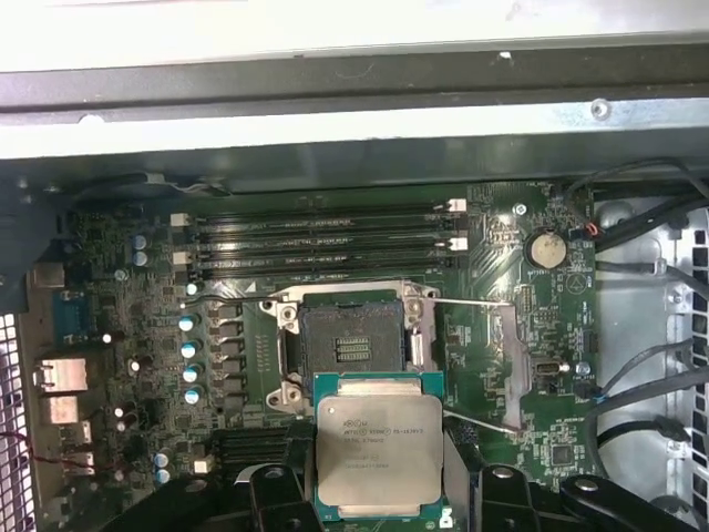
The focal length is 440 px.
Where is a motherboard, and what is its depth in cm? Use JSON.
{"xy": [205, 310], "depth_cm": 25.2}
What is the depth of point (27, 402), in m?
0.217
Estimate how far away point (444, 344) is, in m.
0.256
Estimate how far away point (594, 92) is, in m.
0.101
